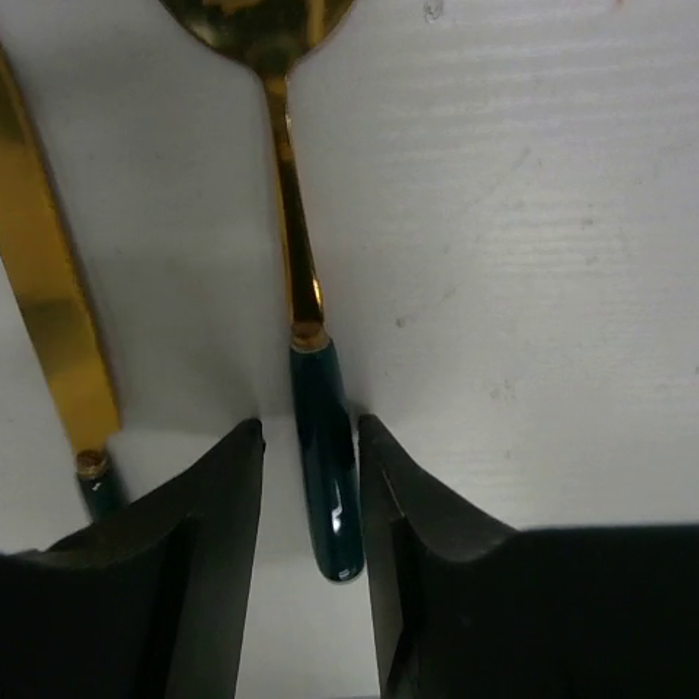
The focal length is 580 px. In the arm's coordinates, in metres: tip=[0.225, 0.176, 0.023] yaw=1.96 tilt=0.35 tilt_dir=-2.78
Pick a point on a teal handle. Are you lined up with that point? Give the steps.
Teal handle: pixel (322, 421)
Going straight down, the gripper lands at: (310, 428)
Offset right in the image ≈ 0.003 m
Offset up in the image ≈ 0.006 m
Image right, in the arm's axes = (cos(yaw), sin(yaw)) = (cos(1.96), sin(1.96)) = (-0.379, 0.925)
Image up, in the arm's axes = (-sin(yaw), cos(yaw)) = (-0.925, -0.379)
Move = offset right * image right + offset up * image up = 0.003 * (-0.379, 0.925) + 0.006 * (-0.925, -0.379) = (-0.007, 0.001) m
New position = tip + move = (0.225, 0.176) + (-0.007, 0.001) = (0.218, 0.177) m
Length of the move = sqrt((-0.007)^2 + 0.001^2) = 0.007 m
Lined up (within 0.02 m)? 0.007 < 0.02, so yes
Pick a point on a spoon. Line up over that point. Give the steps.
Spoon: pixel (264, 35)
Going straight down, the gripper lands at: (310, 428)
Offset right in the image ≈ -0.006 m
Offset up in the image ≈ 0.089 m
Image right, in the arm's axes = (cos(yaw), sin(yaw)) = (cos(1.96), sin(1.96)) = (-0.379, 0.925)
Image up, in the arm's axes = (-sin(yaw), cos(yaw)) = (-0.925, -0.379)
Move = offset right * image right + offset up * image up = -0.006 * (-0.379, 0.925) + 0.089 * (-0.925, -0.379) = (-0.080, -0.039) m
New position = tip + move = (0.225, 0.176) + (-0.080, -0.039) = (0.145, 0.137) m
Length of the move = sqrt((-0.080)^2 + (-0.039)^2) = 0.089 m
Lined up already (within 0.02 m)? 0.089 >= 0.02, so no
